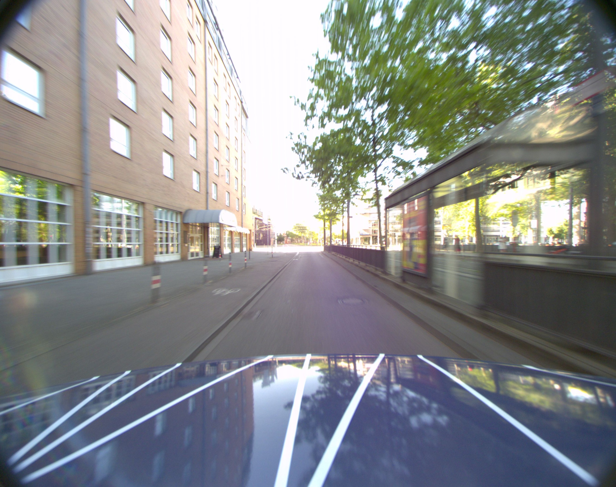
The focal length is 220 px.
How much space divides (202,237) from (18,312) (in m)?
16.1

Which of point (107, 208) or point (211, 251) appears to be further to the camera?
point (211, 251)

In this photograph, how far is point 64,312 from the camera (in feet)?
16.3

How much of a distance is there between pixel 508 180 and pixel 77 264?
14.7 meters

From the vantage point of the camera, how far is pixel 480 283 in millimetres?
3105

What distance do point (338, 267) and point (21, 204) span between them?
46.1 ft

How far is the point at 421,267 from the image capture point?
4798 mm

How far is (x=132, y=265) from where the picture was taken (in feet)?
39.8

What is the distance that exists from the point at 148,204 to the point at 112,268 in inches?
167

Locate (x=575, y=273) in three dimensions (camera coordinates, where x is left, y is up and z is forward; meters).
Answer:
(-2.54, -0.26, 2.06)

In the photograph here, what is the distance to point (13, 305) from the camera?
17.8 ft

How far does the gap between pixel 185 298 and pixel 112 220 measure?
10.6 metres

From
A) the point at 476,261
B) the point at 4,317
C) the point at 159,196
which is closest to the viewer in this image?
the point at 4,317

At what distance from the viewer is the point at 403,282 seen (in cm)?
568

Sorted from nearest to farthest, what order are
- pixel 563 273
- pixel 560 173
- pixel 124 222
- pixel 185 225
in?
pixel 563 273 → pixel 560 173 → pixel 124 222 → pixel 185 225

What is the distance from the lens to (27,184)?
7575mm

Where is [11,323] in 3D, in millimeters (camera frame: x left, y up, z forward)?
(5945, -1537, 4312)

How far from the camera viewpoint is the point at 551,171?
3.15m

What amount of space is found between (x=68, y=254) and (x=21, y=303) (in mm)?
4282

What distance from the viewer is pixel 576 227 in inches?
1458

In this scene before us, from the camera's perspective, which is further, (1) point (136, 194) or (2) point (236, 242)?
(2) point (236, 242)

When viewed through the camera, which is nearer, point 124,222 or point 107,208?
point 107,208

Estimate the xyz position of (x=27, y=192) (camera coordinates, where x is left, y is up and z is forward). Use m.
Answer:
(9.87, 1.87, 7.58)
